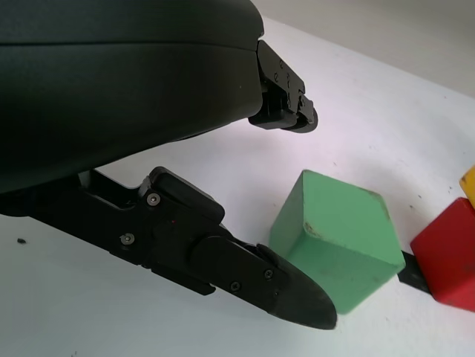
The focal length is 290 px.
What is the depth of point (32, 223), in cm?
14.0
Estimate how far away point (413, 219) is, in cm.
23.1
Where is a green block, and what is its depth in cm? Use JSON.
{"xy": [334, 230], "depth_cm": 12.6}
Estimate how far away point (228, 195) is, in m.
0.194
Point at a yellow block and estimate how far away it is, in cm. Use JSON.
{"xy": [467, 181], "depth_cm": 18.4}
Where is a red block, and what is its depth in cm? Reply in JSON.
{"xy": [444, 247], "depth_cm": 18.0}
